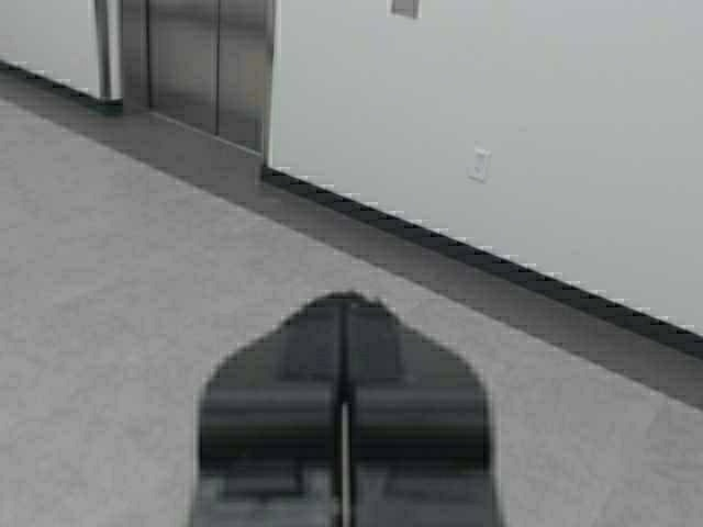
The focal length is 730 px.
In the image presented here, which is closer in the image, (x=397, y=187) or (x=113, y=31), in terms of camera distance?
(x=397, y=187)

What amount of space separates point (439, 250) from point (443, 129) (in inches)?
17.93

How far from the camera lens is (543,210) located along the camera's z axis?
245.3 centimetres

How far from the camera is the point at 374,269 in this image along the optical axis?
2546 millimetres

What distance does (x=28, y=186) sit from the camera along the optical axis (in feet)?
8.953

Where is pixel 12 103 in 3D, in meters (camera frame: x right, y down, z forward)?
(-1.773, -0.938, 3.799)

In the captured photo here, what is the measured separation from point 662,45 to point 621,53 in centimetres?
11.9

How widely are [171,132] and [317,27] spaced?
1.199 meters

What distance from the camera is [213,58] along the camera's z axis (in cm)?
355.0

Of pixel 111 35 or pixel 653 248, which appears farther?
pixel 111 35

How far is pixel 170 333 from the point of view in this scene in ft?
6.596

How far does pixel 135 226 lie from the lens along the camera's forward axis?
255.1 cm

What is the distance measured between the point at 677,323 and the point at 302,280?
3.945ft

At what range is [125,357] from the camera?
6.192ft

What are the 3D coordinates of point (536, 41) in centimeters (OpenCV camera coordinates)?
(57.8, -76.2, 228.8)

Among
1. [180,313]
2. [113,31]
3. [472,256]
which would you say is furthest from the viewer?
[113,31]

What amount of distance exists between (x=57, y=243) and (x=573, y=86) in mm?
1720

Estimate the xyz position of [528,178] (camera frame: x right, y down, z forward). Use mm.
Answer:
(592, -353, 2448)

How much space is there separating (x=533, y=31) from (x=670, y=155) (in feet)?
1.880

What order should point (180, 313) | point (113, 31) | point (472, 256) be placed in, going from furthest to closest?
point (113, 31) → point (472, 256) → point (180, 313)

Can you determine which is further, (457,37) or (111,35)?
(111,35)

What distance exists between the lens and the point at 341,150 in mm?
2910

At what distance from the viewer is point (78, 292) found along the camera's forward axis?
83.88 inches
